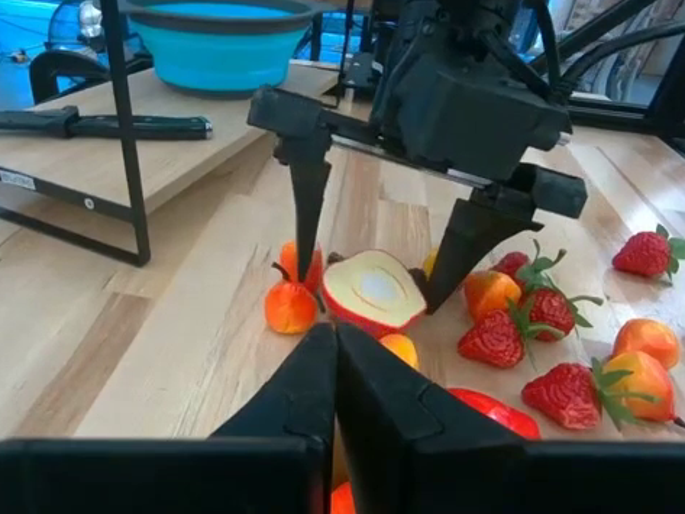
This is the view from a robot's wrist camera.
Depth-wise, along the approach, the halved apple located at <372, 297> lies in front of the fingers by 0.15 m.
To grasp the halved apple located at <372, 297>, the jaws have to slide right.
